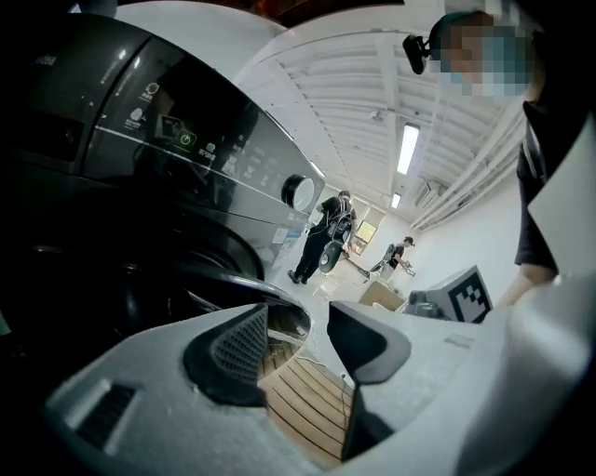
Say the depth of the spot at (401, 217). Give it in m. 4.58 metres.
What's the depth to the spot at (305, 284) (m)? 2.26 metres.
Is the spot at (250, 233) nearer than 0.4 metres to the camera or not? Yes.
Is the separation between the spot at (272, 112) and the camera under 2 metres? No.
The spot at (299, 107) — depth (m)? 2.43 metres.
